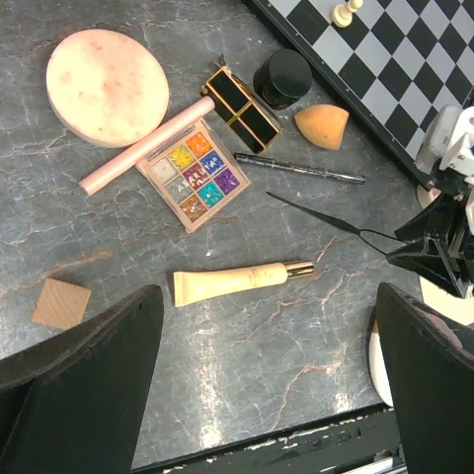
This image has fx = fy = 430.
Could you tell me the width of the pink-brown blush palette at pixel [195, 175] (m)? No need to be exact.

Approximately 0.07 m.

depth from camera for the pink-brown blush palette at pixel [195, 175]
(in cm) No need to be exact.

Somewhere near 36 cm.

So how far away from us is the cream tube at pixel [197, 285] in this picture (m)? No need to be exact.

0.34 m from the camera.

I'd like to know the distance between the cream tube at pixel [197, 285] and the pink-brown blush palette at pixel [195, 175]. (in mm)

It's about 92 mm.

